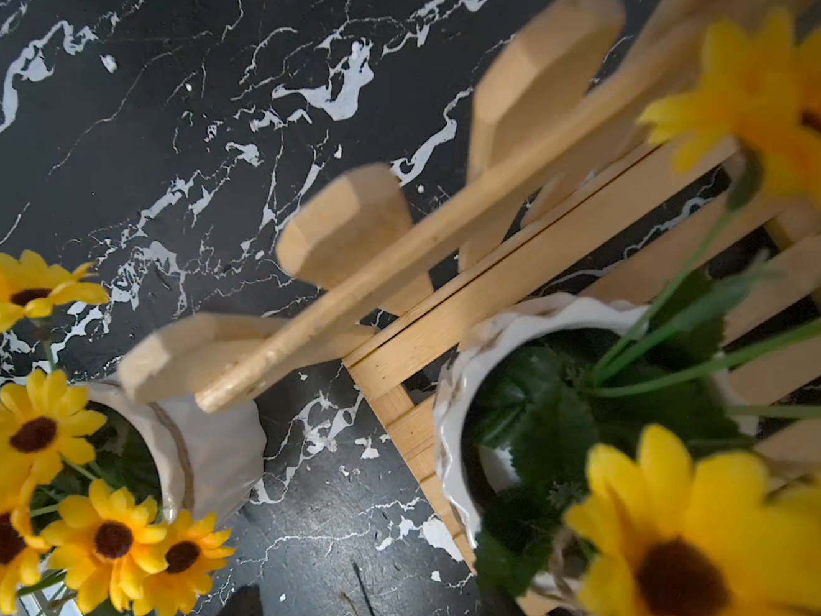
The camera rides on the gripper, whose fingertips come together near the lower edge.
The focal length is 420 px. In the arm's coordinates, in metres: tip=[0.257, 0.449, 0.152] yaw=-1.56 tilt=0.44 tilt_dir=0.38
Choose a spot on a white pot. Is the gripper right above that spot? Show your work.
White pot: at (204, 449)
Going straight down, the gripper lands at: (414, 461)
Gap right in the image ≈ -0.095 m
Gap up in the image ≈ 0.011 m
Image right, in the arm's axes = (cos(yaw), sin(yaw)) = (cos(-1.56), sin(-1.56)) = (0.011, -1.000)
Image up, in the arm's axes = (-sin(yaw), cos(yaw)) = (1.000, 0.011)
Move = gap right × image right + gap up × image up = -0.095 × (0.011, -1.000) + 0.011 × (1.000, 0.011) = (0.010, 0.095) m
Goal = tip + move = (0.257, 0.449) + (0.010, 0.095) = (0.267, 0.544) m
Length of the move = √(0.010² + 0.095²) = 0.096 m
Lined up (within 0.02 m)? 0.096 ≥ 0.02, so no
